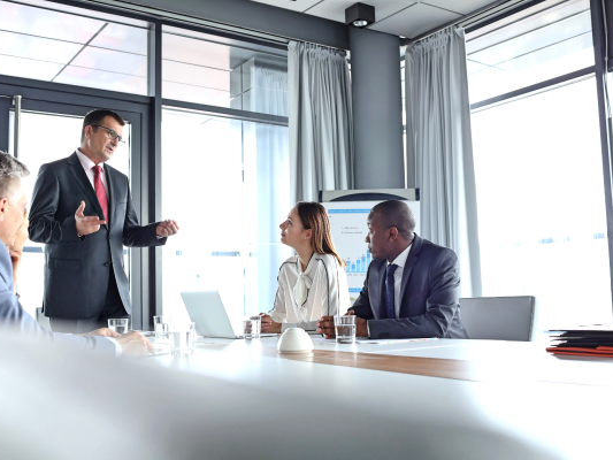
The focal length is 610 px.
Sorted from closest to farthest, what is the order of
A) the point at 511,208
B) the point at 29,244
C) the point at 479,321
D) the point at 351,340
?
the point at 351,340 < the point at 479,321 < the point at 29,244 < the point at 511,208

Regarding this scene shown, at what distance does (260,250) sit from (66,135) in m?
1.80

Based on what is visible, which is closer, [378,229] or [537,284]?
[378,229]

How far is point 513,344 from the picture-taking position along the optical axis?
1.86 m

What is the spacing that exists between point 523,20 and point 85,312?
4110 millimetres

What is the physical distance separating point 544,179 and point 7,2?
416 cm

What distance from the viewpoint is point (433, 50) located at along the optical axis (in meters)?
5.41

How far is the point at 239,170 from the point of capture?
17.1ft

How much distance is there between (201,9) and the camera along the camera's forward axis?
4893mm

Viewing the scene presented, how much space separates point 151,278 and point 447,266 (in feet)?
9.23

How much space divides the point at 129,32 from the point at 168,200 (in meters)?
1.35

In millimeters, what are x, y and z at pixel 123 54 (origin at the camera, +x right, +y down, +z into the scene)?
(-1426, -1367, 4720)

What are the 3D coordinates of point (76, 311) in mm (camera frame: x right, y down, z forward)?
(-1114, 393, 2928)

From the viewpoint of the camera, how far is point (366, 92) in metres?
5.53

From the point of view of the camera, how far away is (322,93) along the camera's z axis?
5.54 metres

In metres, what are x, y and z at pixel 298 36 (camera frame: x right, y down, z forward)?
(-0.07, -1.71, 5.37)

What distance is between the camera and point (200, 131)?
16.6 ft

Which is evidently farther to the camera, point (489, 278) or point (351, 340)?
point (489, 278)

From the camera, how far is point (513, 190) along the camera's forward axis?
16.3 ft

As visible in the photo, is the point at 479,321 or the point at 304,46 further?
the point at 304,46

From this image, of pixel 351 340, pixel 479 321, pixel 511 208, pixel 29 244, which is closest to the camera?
pixel 351 340

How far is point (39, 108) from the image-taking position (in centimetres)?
430

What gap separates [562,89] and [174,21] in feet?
10.3
